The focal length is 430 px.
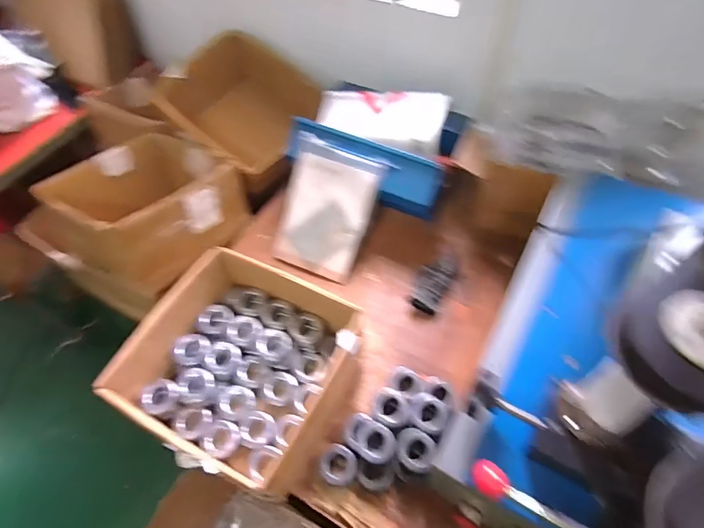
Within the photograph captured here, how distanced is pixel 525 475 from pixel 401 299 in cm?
45.0

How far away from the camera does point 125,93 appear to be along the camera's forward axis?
4.373 feet

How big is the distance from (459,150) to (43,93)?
126.7 centimetres

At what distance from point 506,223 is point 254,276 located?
0.522 metres

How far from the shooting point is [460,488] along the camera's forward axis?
2.053 ft

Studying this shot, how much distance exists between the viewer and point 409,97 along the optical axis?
3.037 ft

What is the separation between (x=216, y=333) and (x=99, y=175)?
56.9 centimetres

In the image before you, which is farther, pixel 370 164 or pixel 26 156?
pixel 26 156

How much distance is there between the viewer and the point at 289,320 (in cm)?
83.5

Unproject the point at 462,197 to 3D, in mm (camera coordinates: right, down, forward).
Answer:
(235, -143, 917)

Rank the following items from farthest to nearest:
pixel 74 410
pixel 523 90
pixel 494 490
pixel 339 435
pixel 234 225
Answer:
1. pixel 74 410
2. pixel 234 225
3. pixel 523 90
4. pixel 339 435
5. pixel 494 490

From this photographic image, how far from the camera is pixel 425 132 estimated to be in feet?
2.941

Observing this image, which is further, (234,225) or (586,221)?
(234,225)

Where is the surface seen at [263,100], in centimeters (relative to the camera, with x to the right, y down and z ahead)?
(-24.9, -46.2, 121.4)

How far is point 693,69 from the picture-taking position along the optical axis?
674 millimetres

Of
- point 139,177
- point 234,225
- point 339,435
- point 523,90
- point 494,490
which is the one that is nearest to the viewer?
point 494,490

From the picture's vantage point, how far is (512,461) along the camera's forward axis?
54.8cm

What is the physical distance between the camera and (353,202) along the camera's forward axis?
0.922 meters

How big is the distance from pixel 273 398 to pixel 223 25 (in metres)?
1.147

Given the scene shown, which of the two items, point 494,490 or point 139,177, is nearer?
point 494,490

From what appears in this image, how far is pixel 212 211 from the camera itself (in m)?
0.944

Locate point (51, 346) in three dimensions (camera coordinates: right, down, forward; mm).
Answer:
(-1140, 313, 1631)

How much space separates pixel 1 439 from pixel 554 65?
2077 mm
